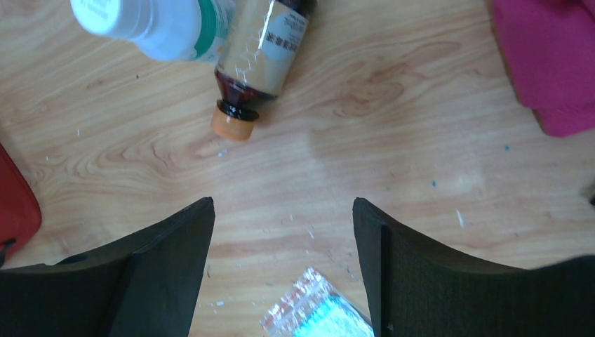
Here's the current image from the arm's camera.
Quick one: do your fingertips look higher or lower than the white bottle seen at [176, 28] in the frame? Lower.
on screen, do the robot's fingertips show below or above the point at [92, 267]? Above.
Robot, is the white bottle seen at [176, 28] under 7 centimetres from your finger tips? No.
